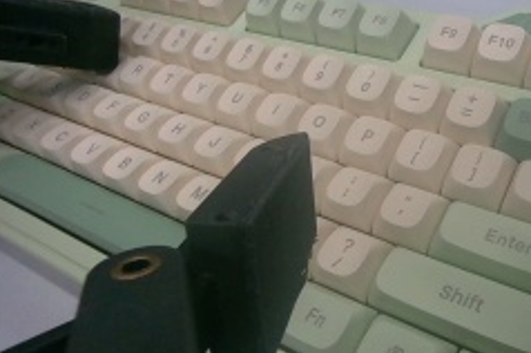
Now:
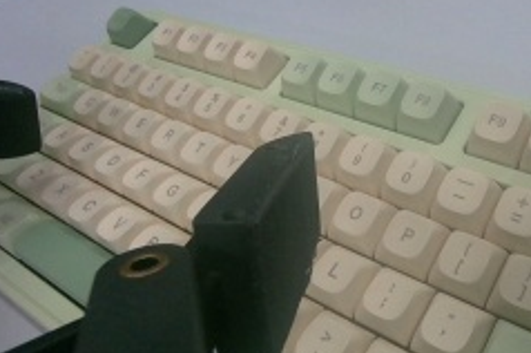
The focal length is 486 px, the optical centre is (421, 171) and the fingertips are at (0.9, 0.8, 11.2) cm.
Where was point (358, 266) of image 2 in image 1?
[321, 167]
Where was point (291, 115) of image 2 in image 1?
[255, 42]
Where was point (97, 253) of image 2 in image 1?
[71, 179]
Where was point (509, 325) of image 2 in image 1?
[462, 204]
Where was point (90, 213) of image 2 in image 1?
[62, 142]
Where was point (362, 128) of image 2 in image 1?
[324, 52]
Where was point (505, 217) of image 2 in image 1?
[456, 112]
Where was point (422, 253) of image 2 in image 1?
[381, 150]
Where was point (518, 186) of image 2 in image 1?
[468, 87]
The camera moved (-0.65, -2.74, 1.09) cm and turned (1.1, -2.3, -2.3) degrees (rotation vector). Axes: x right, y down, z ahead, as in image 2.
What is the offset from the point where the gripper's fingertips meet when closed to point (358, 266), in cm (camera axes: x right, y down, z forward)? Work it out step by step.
Match in image 1: (321, 167)
Lens distortion: small
Without the rotation = (321, 167) rotated by (-1.1, 2.3, 2.3) degrees = (341, 173)
Disparity in y = 173 − 266 = -93 px
Pixels from centre = 173 − 171 = 2 px
Depth = (focal length × move down − pixels from centre × move ahead) ÷ disparity = (486 × (-2.74) − 2 × 1.09) ÷ (-93) = (-1331.64 − 2.18) ÷ (-93) = -1333.82 ÷ (-93) = 14.3 cm
Right of the camera = (x − centre x) × depth ÷ focal length = (358 − 421) × 14.3 ÷ 486 = -1.9 cm
Down from the camera = (y − centre y) × depth ÷ focal length = (266 − 171) × 14.3 ÷ 486 = 2.8 cm
From the fingertips = (right, down, depth) − fingertips = (-1.9, 2.8, 14.3) − (0.9, 0.8, 11.2) = (-2.8, 2.0, 3.1) cm
Would the fingertips close on that exact spot? no
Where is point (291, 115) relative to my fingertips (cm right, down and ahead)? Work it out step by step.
Match in image 1: (255, 42)
Lens distortion: small
Without the rotation = (255, 42) rotated by (-1.1, 2.3, 2.3) degrees = (282, 47)
Disparity in y = 47 − 115 = -68 px
Pixels from centre = 47 − 171 = -124 px
Depth = (focal length × move down − pixels from centre × move ahead) ÷ disparity = (486 × (-2.74) − (-124) × 1.09) ÷ (-68) = (-1331.64 − (-135.16)) ÷ (-68) = -1196.48 ÷ (-68) = 17.6 cm
Right of the camera = (x − centre x) × depth ÷ focal length = (291 − 421) × 17.6 ÷ 486 = -4.7 cm
Down from the camera = (y − centre y) × depth ÷ focal length = (115 − 171) × 17.6 ÷ 486 = -2.0 cm
From the fingertips = (right, down, depth) − fingertips = (-4.7, -2.0, 17.6) − (0.9, 0.8, 11.2) = (-5.6, -2.8, 6.4) cm
Would the fingertips close on that exact spot? no
